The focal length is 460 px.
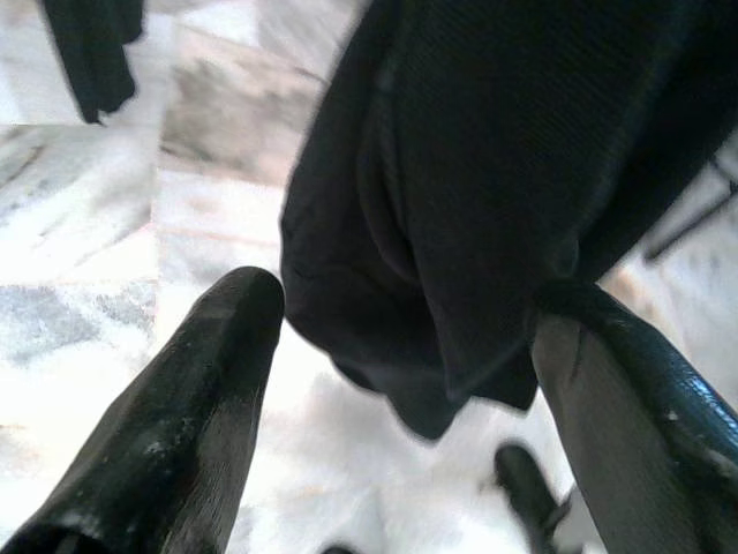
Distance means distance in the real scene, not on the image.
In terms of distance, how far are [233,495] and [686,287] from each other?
997 mm

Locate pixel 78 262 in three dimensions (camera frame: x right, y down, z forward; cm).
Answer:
(-42.8, -2.4, 68.1)

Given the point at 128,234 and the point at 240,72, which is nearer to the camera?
the point at 128,234

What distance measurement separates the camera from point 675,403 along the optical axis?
0.06m

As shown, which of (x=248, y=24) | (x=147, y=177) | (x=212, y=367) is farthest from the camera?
(x=248, y=24)

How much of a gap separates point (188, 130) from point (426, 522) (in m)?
0.73

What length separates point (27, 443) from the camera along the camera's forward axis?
1.917 feet

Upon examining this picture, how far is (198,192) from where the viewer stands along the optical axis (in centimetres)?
76.5

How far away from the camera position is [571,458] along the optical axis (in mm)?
83

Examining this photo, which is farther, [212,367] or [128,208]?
[128,208]

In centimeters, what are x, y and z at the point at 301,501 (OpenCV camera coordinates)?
(-8.6, 28.9, 59.8)

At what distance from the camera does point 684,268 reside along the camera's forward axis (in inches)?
34.19

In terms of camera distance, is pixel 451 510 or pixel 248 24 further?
pixel 248 24

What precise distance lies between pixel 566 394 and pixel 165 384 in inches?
2.61

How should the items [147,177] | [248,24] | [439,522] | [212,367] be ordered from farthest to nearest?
[248,24]
[147,177]
[439,522]
[212,367]

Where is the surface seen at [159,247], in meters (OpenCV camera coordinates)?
(-0.322, -0.048, 0.713)

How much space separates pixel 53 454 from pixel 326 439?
13.62 inches

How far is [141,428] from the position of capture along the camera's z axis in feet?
0.18

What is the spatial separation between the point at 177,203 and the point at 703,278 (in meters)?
0.96

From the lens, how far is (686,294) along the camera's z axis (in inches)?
33.44

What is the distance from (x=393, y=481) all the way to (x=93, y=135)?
2.402ft

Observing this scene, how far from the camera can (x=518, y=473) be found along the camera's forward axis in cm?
63.8

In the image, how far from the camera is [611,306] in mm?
80
